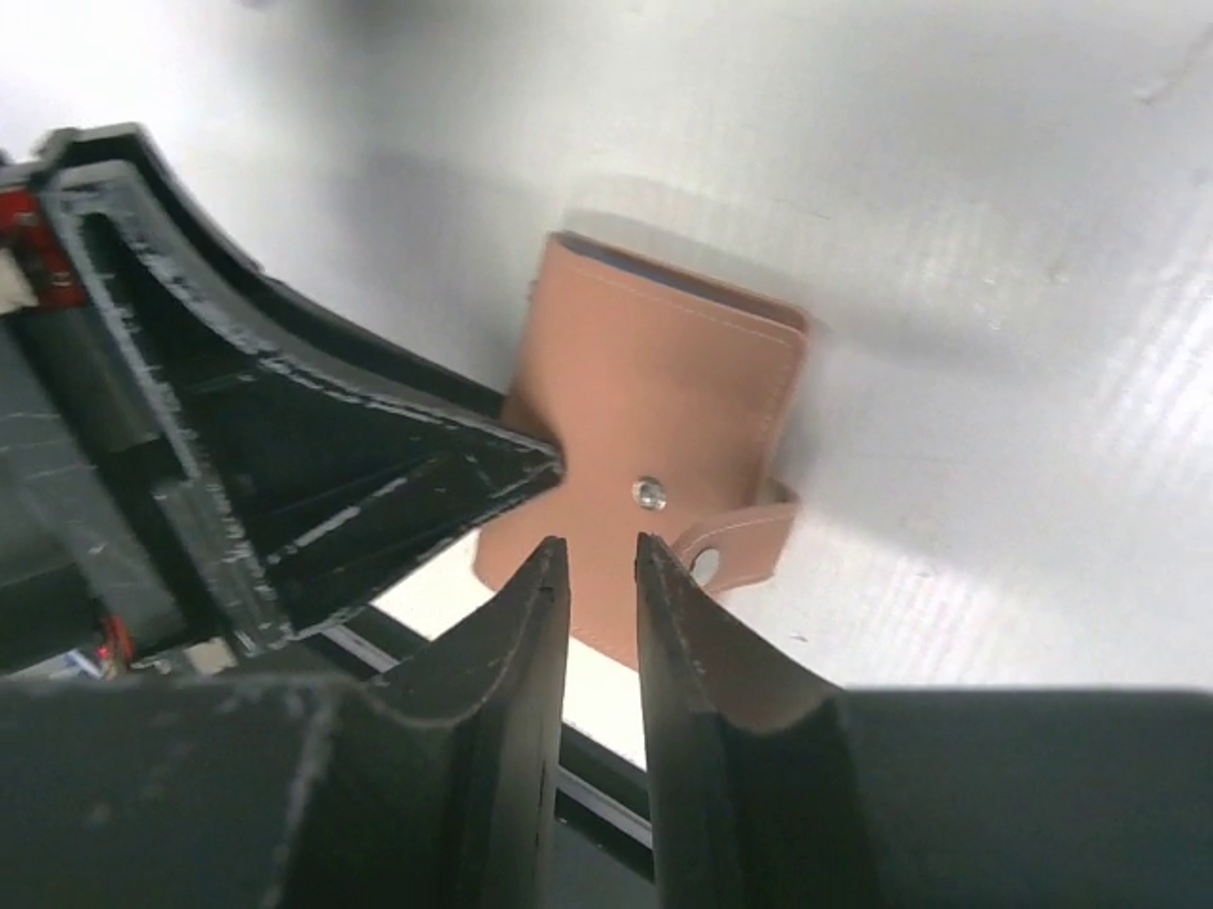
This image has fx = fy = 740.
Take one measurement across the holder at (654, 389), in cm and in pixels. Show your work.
Physical span ~ 6.4 cm
Edges: (532, 428), (758, 501)
Apparent span = sqrt((758 - 532)**2 + (501 - 428)**2) = 237 px
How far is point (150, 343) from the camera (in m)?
0.13
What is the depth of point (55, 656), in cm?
14.7
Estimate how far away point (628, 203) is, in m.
0.19
